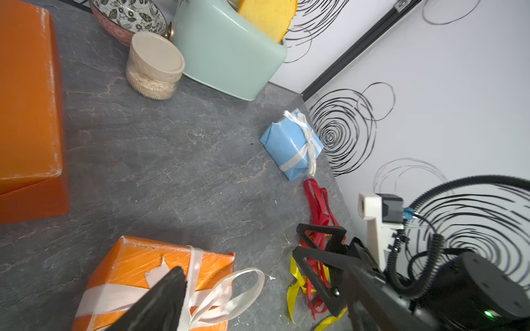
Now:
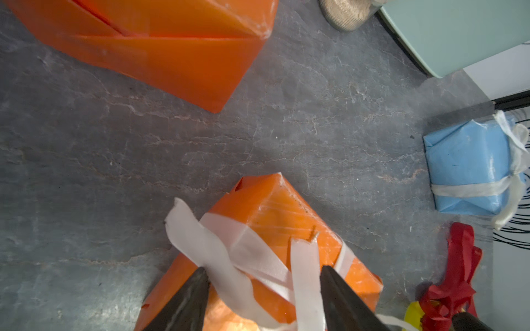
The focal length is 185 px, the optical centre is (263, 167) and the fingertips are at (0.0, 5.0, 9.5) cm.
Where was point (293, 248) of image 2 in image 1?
[148, 277]
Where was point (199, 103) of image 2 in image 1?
[42, 216]
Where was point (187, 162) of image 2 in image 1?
[50, 265]
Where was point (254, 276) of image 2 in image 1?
[121, 310]
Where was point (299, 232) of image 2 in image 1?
[151, 264]
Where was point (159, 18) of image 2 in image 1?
out of view
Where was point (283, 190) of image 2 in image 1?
[127, 245]
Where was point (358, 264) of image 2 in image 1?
[208, 255]
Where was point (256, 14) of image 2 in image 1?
[44, 168]
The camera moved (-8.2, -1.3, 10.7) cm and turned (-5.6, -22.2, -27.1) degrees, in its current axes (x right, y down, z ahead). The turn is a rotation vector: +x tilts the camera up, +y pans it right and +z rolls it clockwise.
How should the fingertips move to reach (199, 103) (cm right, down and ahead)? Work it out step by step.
In image 1: (42, 216)
Lens distortion: small
With the camera's turn undone = (42, 216) rotated by (5.6, 22.2, 27.1) degrees = (168, 124)
Shift in x = 168 - 199 = -31 px
Pixels from centre = 168 - 263 = -95 px
Depth = (focal length * move right - pixels from centre * move ahead) / shift = (185 * (-8.2) - (-95) * 10.7) / (-31) = (-1517 - (-1016.5)) / (-31) = -500.5 / (-31) = 16.1 cm
Right of the camera: about -5.5 cm
Down from the camera: about -5.2 cm
From the fingertips = (right, down, depth) - fingertips = (-5.5, -5.2, 16.1) - (0.0, 5.0, 9.5) = (-5.5, -10.2, 6.6) cm
Would closing now pinch that exact spot? no
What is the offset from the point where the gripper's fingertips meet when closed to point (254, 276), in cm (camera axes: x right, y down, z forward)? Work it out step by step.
In image 1: (121, 310)
Lens distortion: small, but non-square pixels can throw off triangulation
Depth: about 10.5 cm
Right of the camera: about -0.5 cm
Down from the camera: about 5.8 cm
From the fingertips = (right, down, depth) - fingertips = (-0.5, 5.8, 10.5) - (0.0, 5.0, 9.5) = (-0.5, 0.8, 1.0) cm
Would closing now pinch that exact spot? maybe
